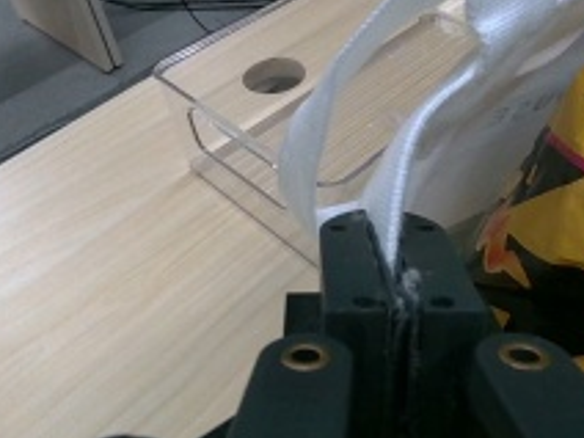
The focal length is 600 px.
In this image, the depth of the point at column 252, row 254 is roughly 345 mm.
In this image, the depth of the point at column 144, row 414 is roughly 286 mm.
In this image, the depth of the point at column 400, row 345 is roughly 84 mm.
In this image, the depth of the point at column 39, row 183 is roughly 413 mm.
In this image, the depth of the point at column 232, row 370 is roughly 296 mm.
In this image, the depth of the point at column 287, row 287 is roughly 324 mm.
